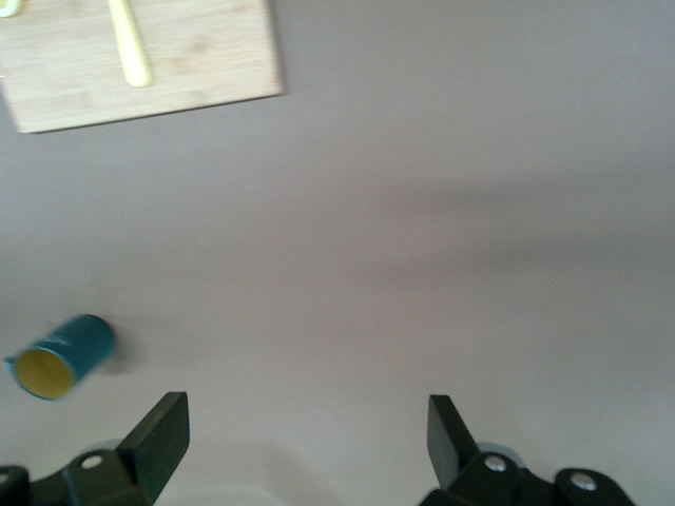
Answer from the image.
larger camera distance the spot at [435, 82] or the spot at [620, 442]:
the spot at [620, 442]
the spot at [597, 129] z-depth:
478 mm
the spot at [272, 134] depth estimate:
503 mm
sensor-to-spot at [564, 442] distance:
617 mm
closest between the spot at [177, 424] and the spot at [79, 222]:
the spot at [177, 424]
